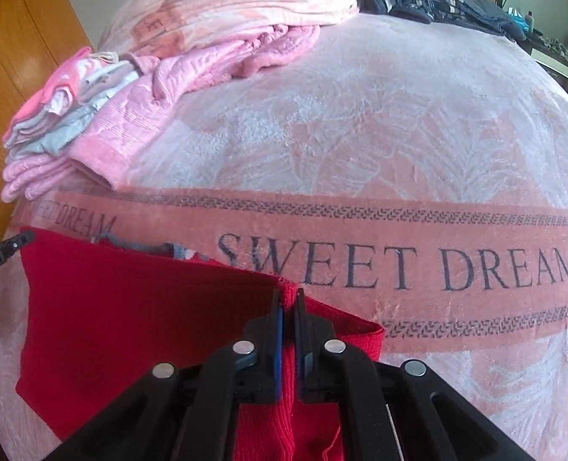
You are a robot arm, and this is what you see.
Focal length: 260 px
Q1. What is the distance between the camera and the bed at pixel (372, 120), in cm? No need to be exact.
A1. 31 cm

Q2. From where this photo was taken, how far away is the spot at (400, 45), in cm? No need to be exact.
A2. 44 cm

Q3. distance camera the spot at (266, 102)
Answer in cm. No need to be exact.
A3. 37 cm

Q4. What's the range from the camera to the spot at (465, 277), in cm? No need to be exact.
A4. 19 cm

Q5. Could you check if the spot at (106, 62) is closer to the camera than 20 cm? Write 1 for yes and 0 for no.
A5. 0

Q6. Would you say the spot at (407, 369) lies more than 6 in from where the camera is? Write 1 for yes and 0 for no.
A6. 0

